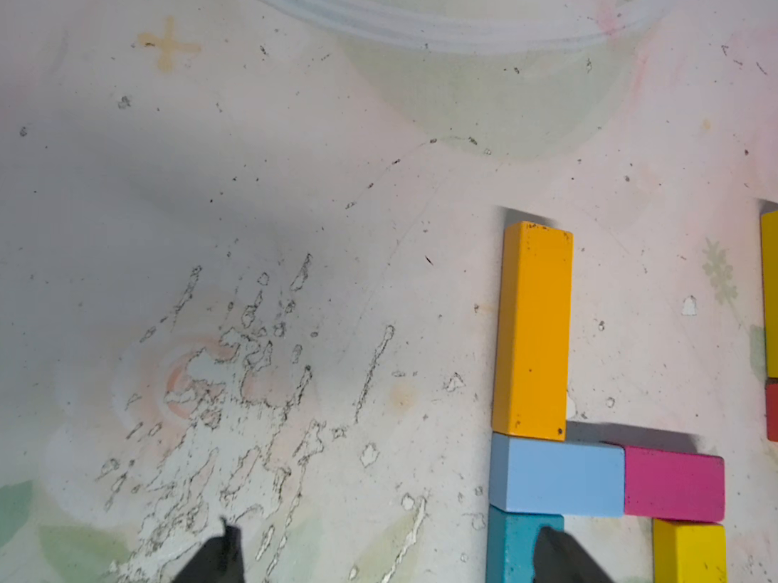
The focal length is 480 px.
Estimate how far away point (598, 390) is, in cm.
23.6
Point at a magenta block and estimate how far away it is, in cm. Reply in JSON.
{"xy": [675, 484], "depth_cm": 22.4}
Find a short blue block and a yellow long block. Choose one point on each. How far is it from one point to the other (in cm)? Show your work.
Short blue block: at (561, 478), depth ≈ 20.7 cm
Yellow long block: at (538, 250), depth ≈ 21.9 cm
Gap across the image ≈ 9.3 cm
Depth gap = 21.9 − 20.7 = 1.2 cm
Straight-line distance = √(gap across the image² + depth gap²) = √(9.3² + 1.2²) = 9.4 cm
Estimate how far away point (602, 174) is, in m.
0.255
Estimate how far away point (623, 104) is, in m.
0.266
